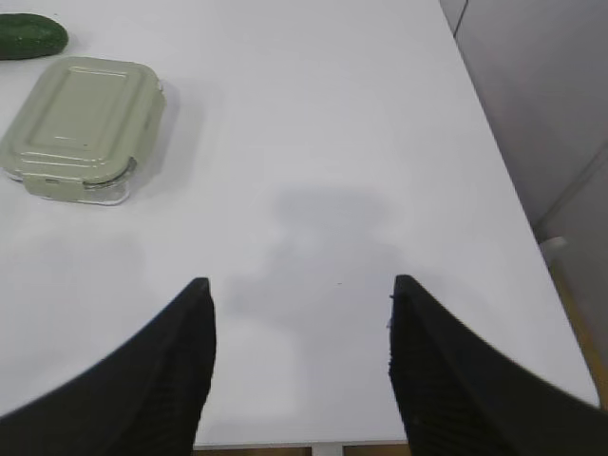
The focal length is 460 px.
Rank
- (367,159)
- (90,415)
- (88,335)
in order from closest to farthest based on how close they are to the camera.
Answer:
(90,415)
(88,335)
(367,159)

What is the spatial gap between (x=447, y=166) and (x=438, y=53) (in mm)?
179

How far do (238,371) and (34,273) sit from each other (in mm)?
174

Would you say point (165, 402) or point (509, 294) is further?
point (509, 294)

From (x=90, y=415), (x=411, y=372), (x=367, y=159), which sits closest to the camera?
(x=90, y=415)

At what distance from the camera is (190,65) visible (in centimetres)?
50.6

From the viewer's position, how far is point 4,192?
1.288 feet

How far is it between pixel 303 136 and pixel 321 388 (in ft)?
0.79

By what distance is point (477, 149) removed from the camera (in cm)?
47.5

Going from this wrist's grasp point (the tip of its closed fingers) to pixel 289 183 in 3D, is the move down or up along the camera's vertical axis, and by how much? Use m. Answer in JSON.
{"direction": "up", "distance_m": 0.050}

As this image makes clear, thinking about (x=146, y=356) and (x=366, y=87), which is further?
(x=366, y=87)

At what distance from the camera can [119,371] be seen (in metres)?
0.08

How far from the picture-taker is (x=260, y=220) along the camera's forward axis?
402mm

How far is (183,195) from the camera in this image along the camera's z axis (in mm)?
410

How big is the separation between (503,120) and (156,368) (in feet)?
2.00

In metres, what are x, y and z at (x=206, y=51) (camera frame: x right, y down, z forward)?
(-0.111, -0.177, 0.521)

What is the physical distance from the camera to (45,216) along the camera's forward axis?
0.38 meters

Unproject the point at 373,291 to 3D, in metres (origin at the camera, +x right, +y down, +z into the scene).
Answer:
(0.054, 0.065, 0.373)

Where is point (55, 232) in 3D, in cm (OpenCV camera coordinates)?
(-20.1, 1.7, 37.7)

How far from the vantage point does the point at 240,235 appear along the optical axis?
39.2cm

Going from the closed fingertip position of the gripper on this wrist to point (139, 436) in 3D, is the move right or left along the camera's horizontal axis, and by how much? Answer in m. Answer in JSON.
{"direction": "left", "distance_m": 0.022}

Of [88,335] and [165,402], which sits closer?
[165,402]

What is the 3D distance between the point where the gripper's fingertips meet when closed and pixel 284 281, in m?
0.25

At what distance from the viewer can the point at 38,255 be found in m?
0.36

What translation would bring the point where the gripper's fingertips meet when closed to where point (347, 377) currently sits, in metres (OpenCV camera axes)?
(0.030, 0.093, 0.211)

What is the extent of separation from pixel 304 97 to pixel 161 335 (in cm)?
43.3

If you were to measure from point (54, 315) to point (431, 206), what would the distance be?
31.9 cm
